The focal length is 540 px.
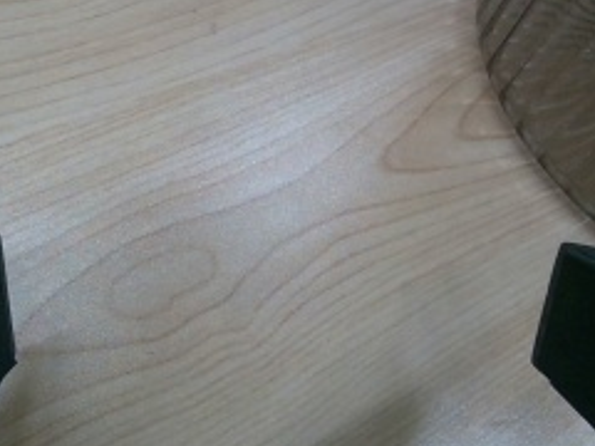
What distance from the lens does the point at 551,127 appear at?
15.4 cm

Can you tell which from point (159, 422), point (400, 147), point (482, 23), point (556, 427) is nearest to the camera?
point (159, 422)

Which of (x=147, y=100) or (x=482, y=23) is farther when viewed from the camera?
(x=482, y=23)

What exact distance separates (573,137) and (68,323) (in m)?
0.13

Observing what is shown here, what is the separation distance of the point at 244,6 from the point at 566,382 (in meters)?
0.13

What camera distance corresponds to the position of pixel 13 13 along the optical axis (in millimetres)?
137

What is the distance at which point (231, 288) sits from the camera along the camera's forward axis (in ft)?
0.38

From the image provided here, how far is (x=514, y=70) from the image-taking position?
164 millimetres

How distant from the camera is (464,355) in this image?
0.12 meters

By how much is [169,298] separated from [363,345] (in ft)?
0.14

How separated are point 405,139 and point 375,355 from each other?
0.06 meters

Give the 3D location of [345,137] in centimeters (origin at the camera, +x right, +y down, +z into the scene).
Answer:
(1.2, -2.2, 14.6)

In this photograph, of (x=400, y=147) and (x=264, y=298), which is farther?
(x=400, y=147)

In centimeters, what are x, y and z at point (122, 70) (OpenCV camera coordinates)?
(-4.6, -4.0, 13.7)

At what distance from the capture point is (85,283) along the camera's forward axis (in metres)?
0.11

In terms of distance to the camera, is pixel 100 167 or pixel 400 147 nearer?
pixel 100 167

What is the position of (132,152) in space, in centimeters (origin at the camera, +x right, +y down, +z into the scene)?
(-4.0, -1.7, 12.5)

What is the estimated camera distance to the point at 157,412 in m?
0.10

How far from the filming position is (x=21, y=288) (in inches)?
4.02

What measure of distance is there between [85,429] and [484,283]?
9.5 cm

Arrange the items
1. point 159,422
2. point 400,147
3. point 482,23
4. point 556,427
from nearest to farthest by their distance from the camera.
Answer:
point 159,422 < point 556,427 < point 400,147 < point 482,23

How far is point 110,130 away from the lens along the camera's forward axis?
127 millimetres
